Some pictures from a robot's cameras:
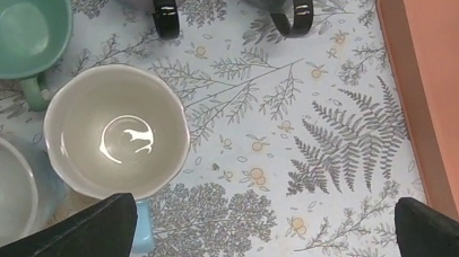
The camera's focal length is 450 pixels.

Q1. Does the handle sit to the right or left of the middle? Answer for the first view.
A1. Right.

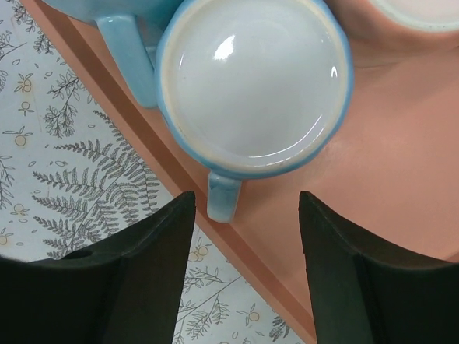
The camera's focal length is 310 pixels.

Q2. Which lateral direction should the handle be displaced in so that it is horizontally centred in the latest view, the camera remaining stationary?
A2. Right.

